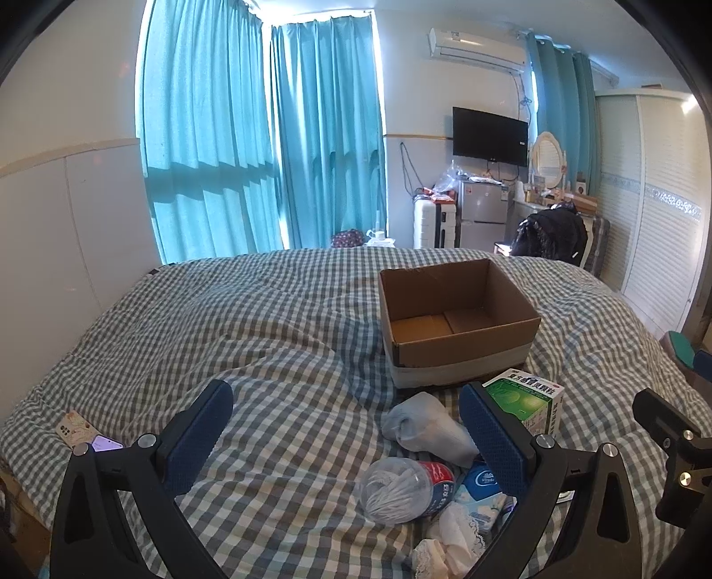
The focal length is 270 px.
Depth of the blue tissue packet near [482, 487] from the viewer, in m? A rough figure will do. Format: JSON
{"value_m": 0.20}

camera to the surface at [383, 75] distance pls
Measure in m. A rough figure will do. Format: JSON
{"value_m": 1.68}

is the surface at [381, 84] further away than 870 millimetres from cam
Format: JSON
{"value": true}

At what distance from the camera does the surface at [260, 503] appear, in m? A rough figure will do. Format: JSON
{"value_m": 0.17}

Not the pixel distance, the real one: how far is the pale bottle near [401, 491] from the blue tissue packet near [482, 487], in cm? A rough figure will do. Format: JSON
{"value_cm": 9}

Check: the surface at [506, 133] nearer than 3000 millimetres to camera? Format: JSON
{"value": true}

